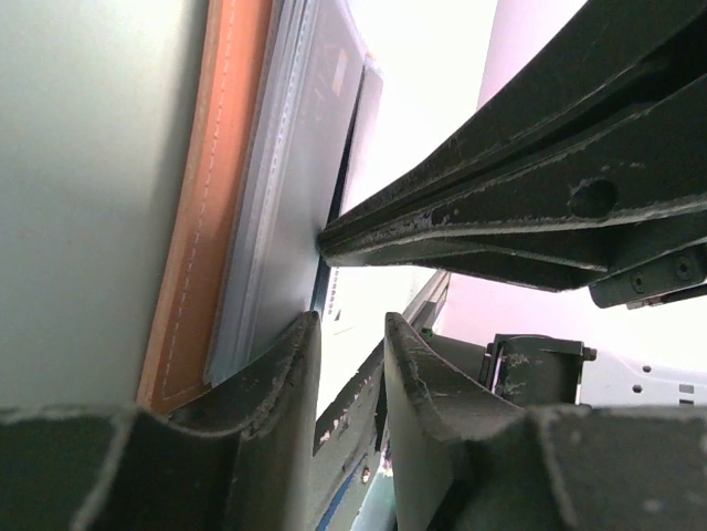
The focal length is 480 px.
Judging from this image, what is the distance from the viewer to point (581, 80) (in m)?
0.091

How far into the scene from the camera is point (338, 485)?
0.270 metres

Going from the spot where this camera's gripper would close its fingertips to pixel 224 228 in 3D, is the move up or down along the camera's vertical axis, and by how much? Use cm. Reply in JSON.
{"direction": "up", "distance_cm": 2.6}

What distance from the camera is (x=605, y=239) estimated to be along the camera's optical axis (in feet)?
0.416

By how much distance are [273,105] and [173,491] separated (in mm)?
80

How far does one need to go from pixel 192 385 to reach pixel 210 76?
0.204 feet

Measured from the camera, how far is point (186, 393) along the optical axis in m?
0.100

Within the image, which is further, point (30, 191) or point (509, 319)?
point (509, 319)

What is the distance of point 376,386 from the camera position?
0.317 m

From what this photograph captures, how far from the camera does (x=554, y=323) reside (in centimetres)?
68.6

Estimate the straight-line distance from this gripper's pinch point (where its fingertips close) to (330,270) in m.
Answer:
0.022

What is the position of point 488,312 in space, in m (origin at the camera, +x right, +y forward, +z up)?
(0.204, 0.716, -0.071)

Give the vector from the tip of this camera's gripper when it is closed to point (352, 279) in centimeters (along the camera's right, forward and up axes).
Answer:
(0.1, 5.6, 1.2)

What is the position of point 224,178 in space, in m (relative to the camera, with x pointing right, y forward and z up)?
(-0.026, 0.097, 0.018)

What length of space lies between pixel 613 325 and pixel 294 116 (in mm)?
681

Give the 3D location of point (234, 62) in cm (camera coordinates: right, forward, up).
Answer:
(-2.3, 9.1, 3.9)

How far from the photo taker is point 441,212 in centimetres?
11.5

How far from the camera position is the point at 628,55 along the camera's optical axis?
0.084m

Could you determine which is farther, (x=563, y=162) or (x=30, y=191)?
(x=563, y=162)

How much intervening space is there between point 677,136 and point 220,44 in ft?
0.268

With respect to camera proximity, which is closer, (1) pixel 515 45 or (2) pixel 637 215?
(2) pixel 637 215

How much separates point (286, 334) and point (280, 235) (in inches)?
1.06

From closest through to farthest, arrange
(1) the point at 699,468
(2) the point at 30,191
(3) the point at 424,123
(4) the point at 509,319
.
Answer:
(1) the point at 699,468 < (2) the point at 30,191 < (3) the point at 424,123 < (4) the point at 509,319

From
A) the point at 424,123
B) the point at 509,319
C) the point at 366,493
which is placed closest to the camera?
the point at 424,123

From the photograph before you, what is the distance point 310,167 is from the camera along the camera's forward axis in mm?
123

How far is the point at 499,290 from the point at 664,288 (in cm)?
60.8

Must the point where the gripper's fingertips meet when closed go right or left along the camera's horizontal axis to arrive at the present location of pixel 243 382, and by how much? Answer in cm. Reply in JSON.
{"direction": "left", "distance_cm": 2.0}
